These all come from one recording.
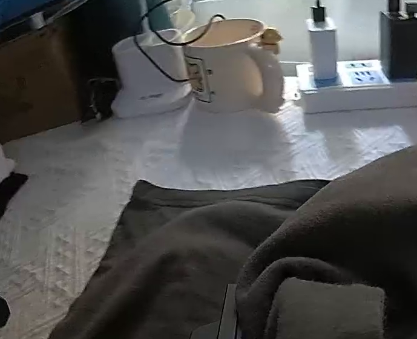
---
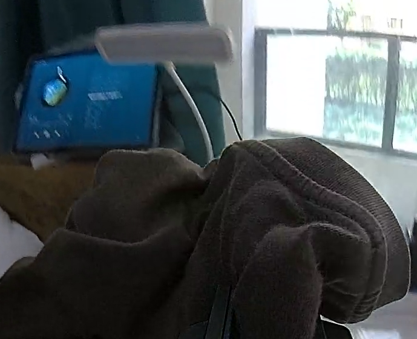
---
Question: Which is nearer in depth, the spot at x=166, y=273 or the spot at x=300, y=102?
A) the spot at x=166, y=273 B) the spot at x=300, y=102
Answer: A

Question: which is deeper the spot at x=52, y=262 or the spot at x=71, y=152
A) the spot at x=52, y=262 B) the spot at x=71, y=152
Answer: B

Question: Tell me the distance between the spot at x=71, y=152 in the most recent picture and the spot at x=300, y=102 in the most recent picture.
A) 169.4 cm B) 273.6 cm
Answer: A

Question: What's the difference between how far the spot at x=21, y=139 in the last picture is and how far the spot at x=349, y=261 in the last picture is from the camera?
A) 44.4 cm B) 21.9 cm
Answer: A

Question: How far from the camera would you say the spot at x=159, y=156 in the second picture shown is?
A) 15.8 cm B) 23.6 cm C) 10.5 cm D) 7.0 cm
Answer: A

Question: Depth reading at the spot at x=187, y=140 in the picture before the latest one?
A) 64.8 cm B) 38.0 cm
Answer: B

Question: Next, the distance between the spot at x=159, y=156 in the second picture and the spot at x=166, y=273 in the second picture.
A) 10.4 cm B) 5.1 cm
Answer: B

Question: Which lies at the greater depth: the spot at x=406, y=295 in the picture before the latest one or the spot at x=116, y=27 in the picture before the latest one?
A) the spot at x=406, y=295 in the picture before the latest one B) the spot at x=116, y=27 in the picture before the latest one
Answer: B

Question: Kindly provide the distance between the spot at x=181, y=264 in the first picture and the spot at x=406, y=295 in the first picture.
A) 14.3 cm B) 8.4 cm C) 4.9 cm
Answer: A

